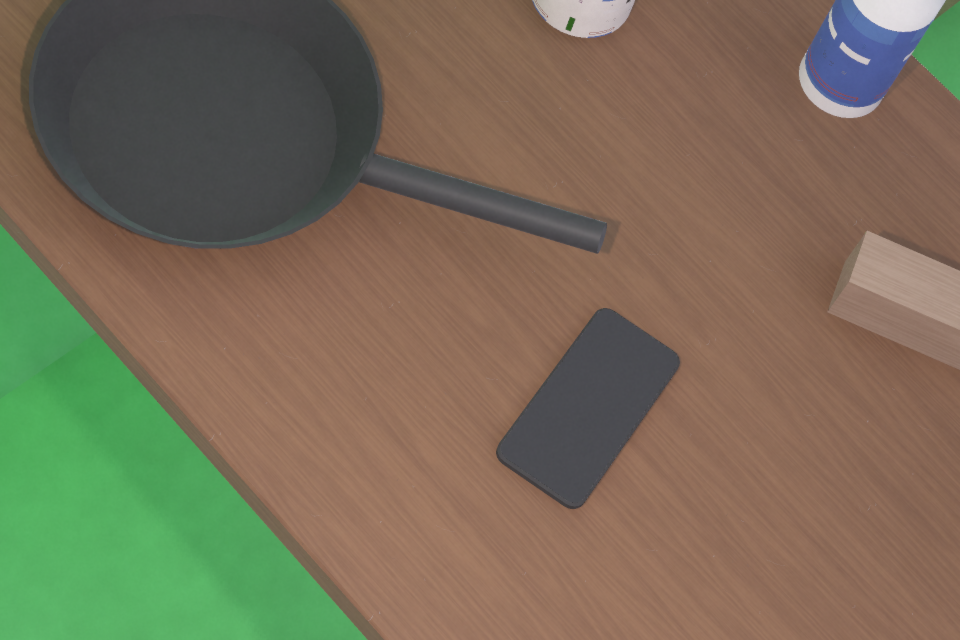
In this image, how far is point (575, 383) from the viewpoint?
146.2 cm

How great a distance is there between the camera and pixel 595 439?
1.446 m

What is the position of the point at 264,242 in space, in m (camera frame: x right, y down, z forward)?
(-0.142, -0.051, 1.426)

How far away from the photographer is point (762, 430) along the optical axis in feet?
4.860

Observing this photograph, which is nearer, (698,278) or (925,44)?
(698,278)

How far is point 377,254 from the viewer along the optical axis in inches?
58.60

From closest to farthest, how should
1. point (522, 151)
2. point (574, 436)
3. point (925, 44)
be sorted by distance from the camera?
1. point (574, 436)
2. point (522, 151)
3. point (925, 44)

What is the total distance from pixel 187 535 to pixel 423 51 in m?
0.928

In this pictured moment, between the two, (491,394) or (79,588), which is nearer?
(491,394)

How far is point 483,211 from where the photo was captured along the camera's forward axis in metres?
1.455

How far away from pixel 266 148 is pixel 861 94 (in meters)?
0.439

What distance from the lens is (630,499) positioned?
1.440 meters

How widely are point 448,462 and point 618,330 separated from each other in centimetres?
15.7

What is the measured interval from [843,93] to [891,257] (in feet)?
0.483

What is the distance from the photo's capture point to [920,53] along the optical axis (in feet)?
9.255

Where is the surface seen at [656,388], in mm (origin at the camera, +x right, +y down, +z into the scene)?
(120, 47, 1472)

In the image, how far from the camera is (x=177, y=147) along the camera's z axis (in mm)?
1493
